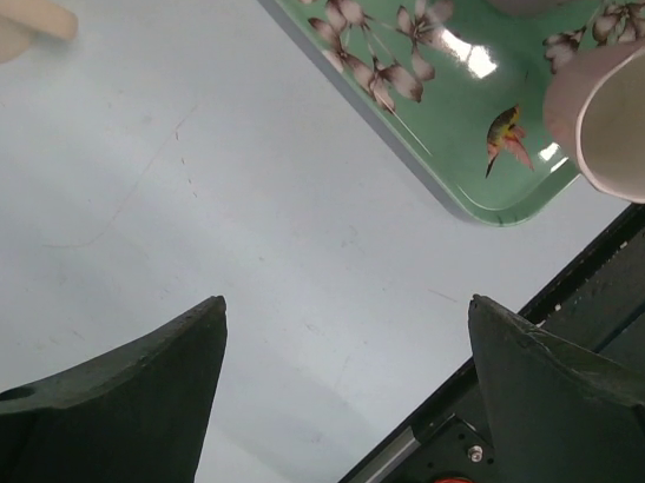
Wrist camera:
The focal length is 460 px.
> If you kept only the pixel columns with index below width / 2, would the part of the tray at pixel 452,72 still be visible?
no
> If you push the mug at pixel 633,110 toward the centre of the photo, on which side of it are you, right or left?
right
